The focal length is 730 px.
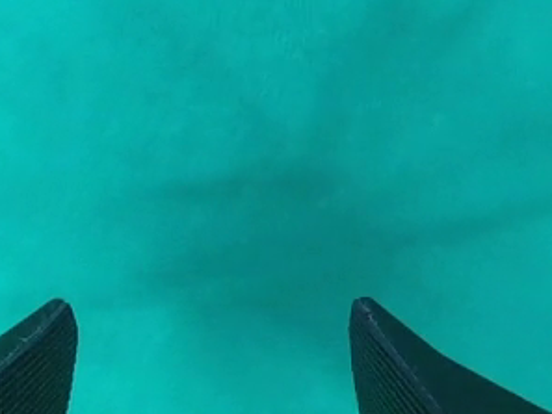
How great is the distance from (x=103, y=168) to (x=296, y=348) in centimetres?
6.7

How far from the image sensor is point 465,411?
89 mm

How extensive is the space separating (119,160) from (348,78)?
2.29 inches

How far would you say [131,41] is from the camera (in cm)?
16.6

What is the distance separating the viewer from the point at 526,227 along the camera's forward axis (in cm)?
17.0

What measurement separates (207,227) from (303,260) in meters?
0.025

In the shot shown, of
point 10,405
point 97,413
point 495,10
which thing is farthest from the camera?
point 97,413

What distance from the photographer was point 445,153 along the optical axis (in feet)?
0.545

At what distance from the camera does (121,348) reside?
196 millimetres

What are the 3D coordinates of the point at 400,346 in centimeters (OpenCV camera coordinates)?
(1.9, 2.2, 11.5)

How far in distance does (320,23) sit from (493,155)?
0.048 metres

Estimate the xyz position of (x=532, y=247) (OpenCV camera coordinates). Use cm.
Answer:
(5.9, 0.9, 17.1)

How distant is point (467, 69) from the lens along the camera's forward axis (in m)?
0.159

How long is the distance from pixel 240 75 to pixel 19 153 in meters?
0.060

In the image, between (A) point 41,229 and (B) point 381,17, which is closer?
(B) point 381,17

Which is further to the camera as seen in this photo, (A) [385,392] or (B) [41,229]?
(B) [41,229]

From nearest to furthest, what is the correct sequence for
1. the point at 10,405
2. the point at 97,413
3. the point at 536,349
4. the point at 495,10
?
the point at 10,405 → the point at 495,10 → the point at 536,349 → the point at 97,413

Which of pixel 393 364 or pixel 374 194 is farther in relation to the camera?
pixel 374 194

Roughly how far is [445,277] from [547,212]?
1.08 inches

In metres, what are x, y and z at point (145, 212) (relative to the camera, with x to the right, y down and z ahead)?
(-0.032, 0.001, 0.181)

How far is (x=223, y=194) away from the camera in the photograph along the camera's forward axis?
176mm

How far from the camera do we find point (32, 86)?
17.3 cm

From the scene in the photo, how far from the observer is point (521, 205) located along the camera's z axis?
16.8 cm
